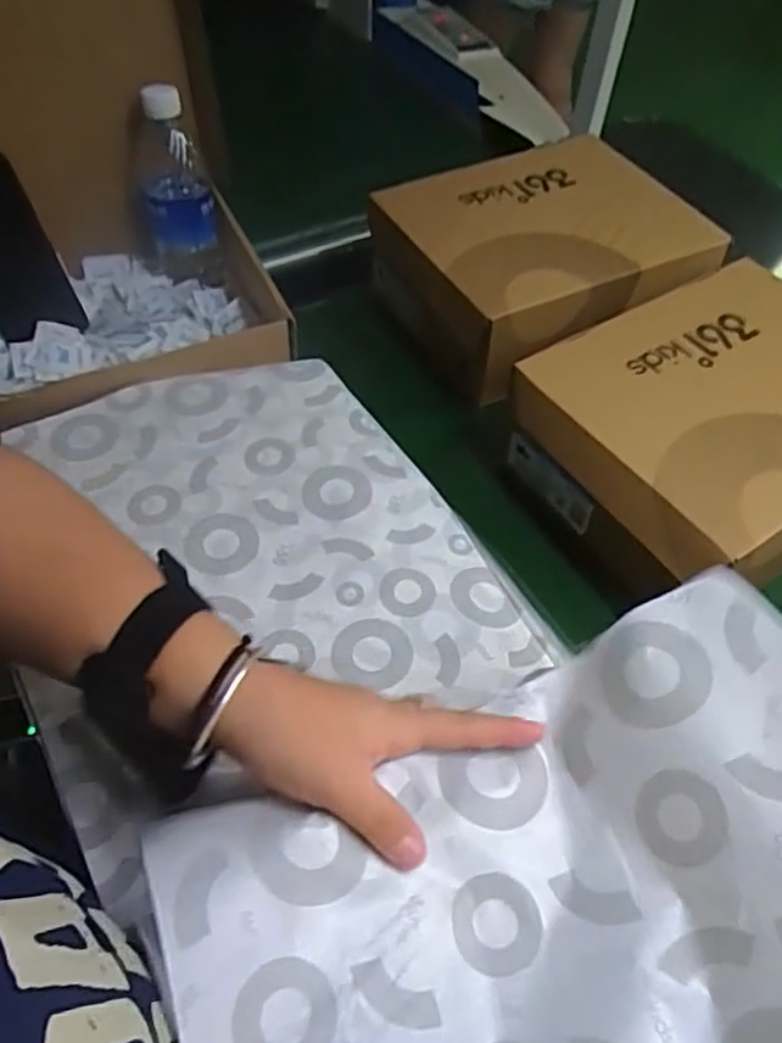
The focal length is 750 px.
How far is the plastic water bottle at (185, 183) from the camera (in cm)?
63.0
